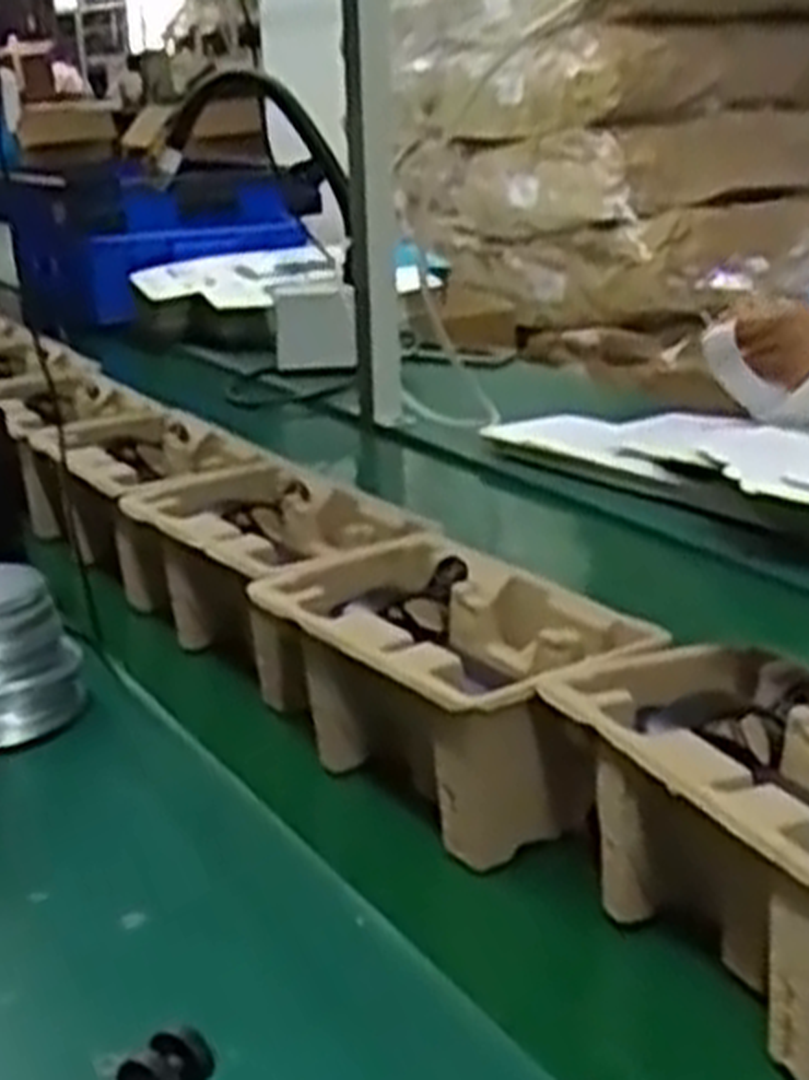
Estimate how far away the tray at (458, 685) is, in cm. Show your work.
Edge pixels: (249, 592), (591, 755)
True size ~ 22.6 cm
Size in pixels = sqrt((591 - 249)**2 + (755 - 592)**2) = 379 px
Focal length ~ 1450 px
Distance from the camera = focal length * true size / size in pixels = 1450 * 22.6 / 379 = 86.5 cm
